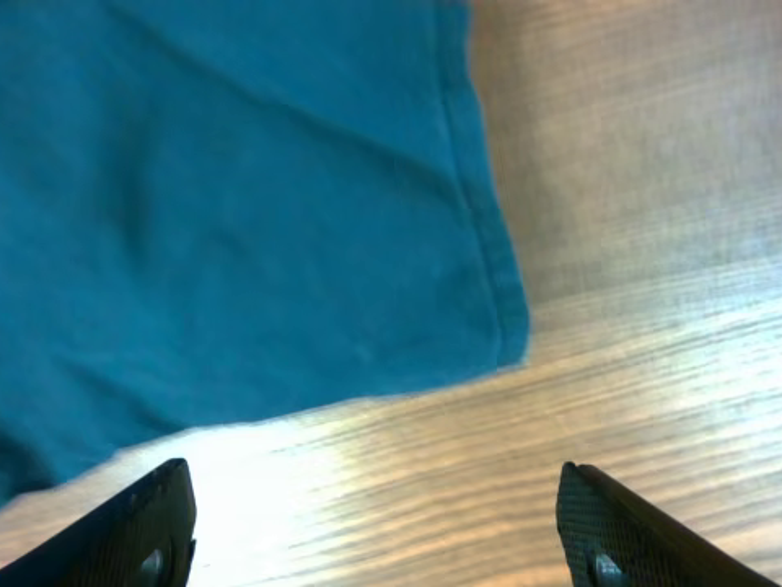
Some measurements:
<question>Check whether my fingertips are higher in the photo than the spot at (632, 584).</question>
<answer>yes</answer>
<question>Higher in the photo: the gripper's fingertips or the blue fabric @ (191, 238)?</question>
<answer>the blue fabric @ (191, 238)</answer>
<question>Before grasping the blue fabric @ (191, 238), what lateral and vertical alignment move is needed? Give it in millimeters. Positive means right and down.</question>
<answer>[-71, -10]</answer>
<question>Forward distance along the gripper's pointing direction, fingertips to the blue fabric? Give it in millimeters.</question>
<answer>108</answer>
